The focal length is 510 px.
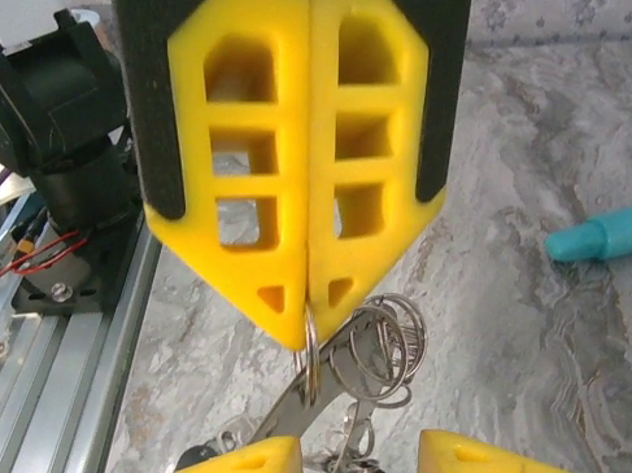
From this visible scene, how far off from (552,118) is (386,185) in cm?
47.0

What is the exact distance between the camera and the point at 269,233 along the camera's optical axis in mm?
90

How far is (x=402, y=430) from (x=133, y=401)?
15.8 centimetres

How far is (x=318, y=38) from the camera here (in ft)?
0.247

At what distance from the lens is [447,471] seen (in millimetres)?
71

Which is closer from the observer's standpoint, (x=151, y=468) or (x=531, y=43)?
(x=151, y=468)

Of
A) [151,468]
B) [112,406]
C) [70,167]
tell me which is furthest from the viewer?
[70,167]

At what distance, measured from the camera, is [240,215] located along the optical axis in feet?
1.373

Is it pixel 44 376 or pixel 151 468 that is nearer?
pixel 151 468

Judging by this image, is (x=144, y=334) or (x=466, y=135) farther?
(x=466, y=135)

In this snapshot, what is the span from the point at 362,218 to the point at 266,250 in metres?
0.020

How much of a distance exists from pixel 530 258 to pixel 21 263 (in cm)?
36.7

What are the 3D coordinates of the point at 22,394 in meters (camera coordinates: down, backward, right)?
(0.096, -0.312, -0.176)

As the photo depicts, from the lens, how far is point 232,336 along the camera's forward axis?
1.077 feet

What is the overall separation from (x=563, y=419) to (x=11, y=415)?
1.039 ft

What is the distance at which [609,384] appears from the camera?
27.6 centimetres

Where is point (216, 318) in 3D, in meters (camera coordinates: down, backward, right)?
(0.055, -0.341, -0.066)

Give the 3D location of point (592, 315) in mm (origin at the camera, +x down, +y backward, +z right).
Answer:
(51, -312, 179)

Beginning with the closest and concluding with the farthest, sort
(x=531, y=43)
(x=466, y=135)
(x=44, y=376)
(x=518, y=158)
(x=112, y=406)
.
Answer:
(x=112, y=406) < (x=44, y=376) < (x=518, y=158) < (x=466, y=135) < (x=531, y=43)

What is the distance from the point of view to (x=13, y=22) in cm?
30.9

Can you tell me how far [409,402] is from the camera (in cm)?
28.1

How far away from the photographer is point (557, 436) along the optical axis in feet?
0.845

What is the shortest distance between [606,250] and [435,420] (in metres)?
0.172
